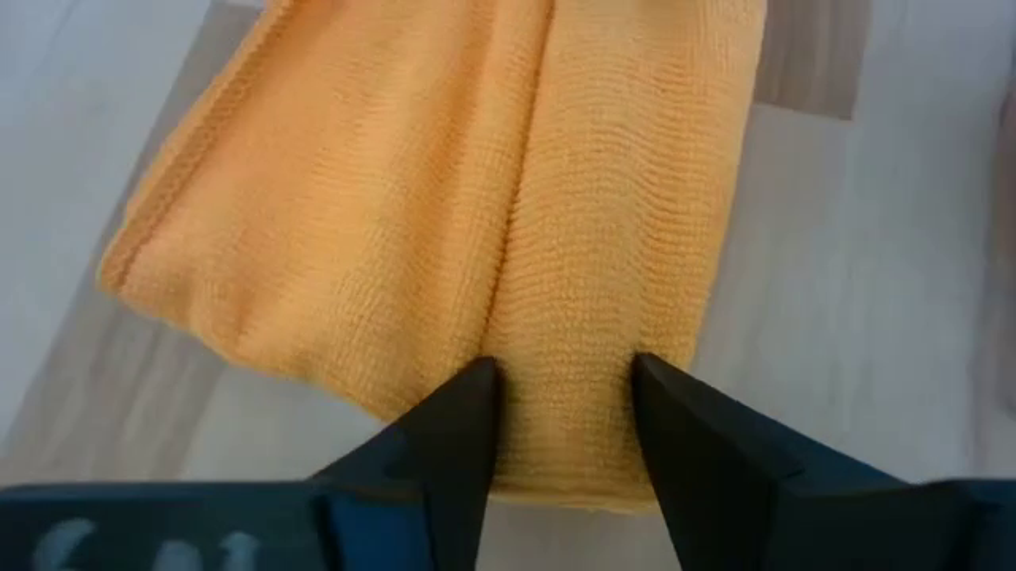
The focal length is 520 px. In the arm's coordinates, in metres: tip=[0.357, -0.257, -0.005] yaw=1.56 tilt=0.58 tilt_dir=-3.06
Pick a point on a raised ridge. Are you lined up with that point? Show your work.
Raised ridge: pixel (570, 357)
Spot straight below the gripper: (560, 380)
Offset right in the image ≈ 0.002 m
Offset up in the image ≈ 0.005 m
Image right, in the arm's axes = (cos(yaw), sin(yaw)) = (cos(1.56), sin(1.56)) = (0.011, 1.000)
Image up, in the arm's axes = (-sin(yaw), cos(yaw)) = (-1.000, 0.011)
Move = offset right × image right + offset up × image up = 0.002 × (0.011, 1.000) + 0.005 × (-1.000, 0.011) = (-0.005, 0.002) m
Target = tip + move = (0.357, -0.257) + (-0.005, 0.002) = (0.352, -0.255) m
Distance to move = √((-0.005)² + 0.002²) = 0.005 m
Lined up (within 0.02 m)? 0.005 < 0.02, so yes
